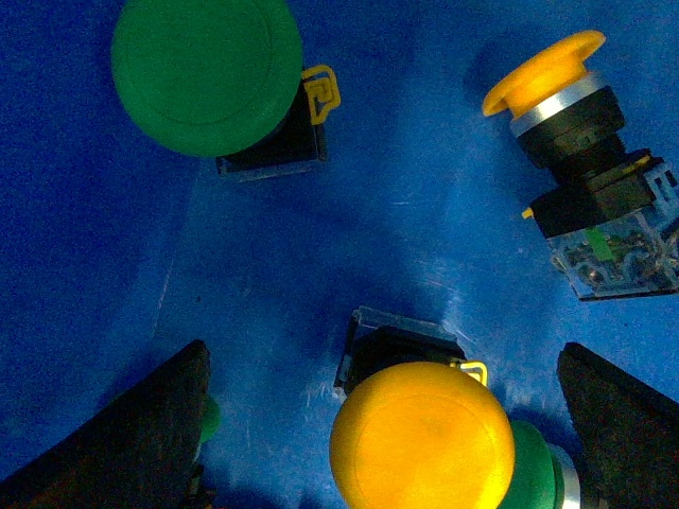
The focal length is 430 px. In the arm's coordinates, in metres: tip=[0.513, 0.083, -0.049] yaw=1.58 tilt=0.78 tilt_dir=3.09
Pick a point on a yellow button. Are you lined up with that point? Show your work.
Yellow button: pixel (421, 444)
Spot straight below the gripper: (357, 353)
Gap right in the picture ≈ 0.006 m
Gap up in the picture ≈ -0.019 m
Picture right, in the arm's axes = (cos(yaw), sin(yaw)) = (cos(1.58), sin(1.58)) = (-0.009, 1.000)
Picture up, in the arm's axes = (-sin(yaw), cos(yaw)) = (-1.000, -0.009)
Move = gap right × picture right + gap up × picture up = 0.006 × (-0.009, 1.000) + (-0.019) × (-1.000, -0.009) = (0.019, 0.006) m
Target = tip + move = (0.513, 0.083) + (0.019, 0.006) = (0.532, 0.089) m
Length of the move = √(0.019² + 0.006²) = 0.01992 m
Lined up (within 0.02 m)? 0.01992 < 0.02, so yes
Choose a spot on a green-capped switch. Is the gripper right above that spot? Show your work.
Green-capped switch: pixel (207, 74)
Spot straight below the gripper: (357, 353)
Gap right in the picture ≈ -0.040 m
Gap up in the picture ≈ 0.052 m
Picture right, in the arm's axes = (cos(yaw), sin(yaw)) = (cos(1.58), sin(1.58)) = (-0.009, 1.000)
Picture up, in the arm's axes = (-sin(yaw), cos(yaw)) = (-1.000, -0.009)
Move = gap right × picture right + gap up × picture up = -0.040 × (-0.009, 1.000) + 0.052 × (-1.000, -0.009) = (-0.052, -0.040) m
Target = tip + move = (0.513, 0.083) + (-0.052, -0.040) = (0.461, 0.043) m
Length of the move = √((-0.052)² + (-0.040)²) = 0.066 m
Lined up (within 0.02 m)? 0.066 ≥ 0.02, so no
